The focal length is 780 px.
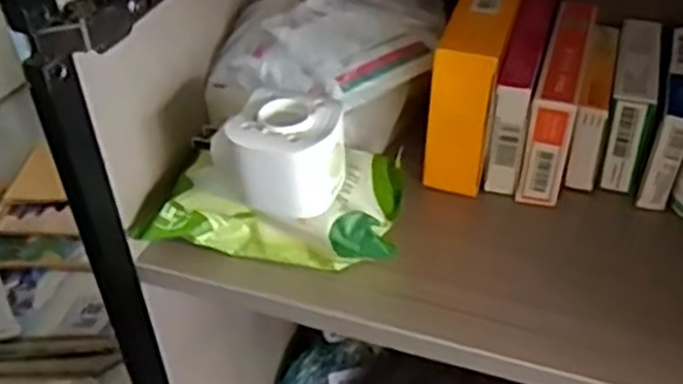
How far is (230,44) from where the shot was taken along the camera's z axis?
1.638 feet

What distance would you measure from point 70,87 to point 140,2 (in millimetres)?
53

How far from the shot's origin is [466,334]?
1.513 ft

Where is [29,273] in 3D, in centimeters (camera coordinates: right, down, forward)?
(-42.3, 11.1, 109.6)

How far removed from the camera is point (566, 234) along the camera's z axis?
483mm

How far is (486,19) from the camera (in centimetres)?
47.5

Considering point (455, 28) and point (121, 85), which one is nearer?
point (121, 85)

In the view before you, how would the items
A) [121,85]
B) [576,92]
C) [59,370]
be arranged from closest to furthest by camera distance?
[121,85]
[576,92]
[59,370]

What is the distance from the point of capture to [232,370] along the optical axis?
2.075 feet

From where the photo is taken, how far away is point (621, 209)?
1.609 feet

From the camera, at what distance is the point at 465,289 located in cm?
48.0

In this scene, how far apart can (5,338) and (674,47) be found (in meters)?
0.779

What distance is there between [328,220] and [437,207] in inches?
4.17

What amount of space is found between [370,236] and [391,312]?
0.228 feet

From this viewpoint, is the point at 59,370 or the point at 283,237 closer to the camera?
the point at 283,237

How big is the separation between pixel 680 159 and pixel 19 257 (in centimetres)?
95.3

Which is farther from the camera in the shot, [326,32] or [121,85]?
[326,32]

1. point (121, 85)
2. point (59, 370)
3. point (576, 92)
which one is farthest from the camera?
point (59, 370)

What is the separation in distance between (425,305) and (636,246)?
0.448 feet

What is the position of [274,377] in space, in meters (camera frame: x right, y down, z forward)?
(-0.062, 0.172, 0.724)

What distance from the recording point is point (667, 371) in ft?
1.360

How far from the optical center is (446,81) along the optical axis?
454mm

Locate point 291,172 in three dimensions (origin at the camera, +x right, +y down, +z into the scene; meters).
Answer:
(-0.025, -0.010, 0.404)
